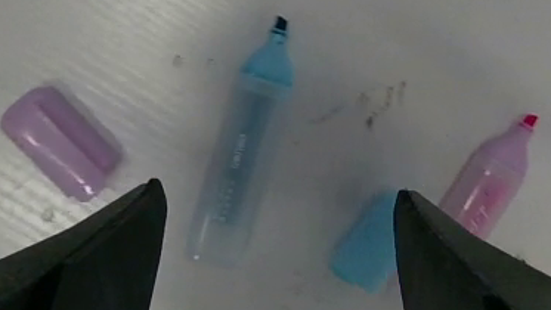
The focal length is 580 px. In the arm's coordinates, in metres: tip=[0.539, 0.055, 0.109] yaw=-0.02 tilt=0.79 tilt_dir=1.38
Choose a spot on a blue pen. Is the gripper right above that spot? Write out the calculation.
Blue pen: at (243, 161)
Going straight down, the gripper lands at: (252, 152)
Gap right in the image ≈ -0.003 m
Gap up in the image ≈ -0.004 m
Image right, in the arm's axes = (cos(yaw), sin(yaw)) = (cos(-0.02), sin(-0.02)) = (1.000, -0.020)
Image up, in the arm's axes = (-sin(yaw), cos(yaw)) = (0.020, 1.000)
Move = gap right × image right + gap up × image up = -0.003 × (1.000, -0.020) + (-0.004) × (0.020, 1.000) = (-0.003, -0.004) m
Goal = tip + move = (0.539, 0.055) + (-0.003, -0.004) = (0.536, 0.051) m
Length of the move = √((-0.003)² + (-0.004)²) = 0.005 m
Lined up (within 0.02 m)? 0.005 < 0.02, so yes
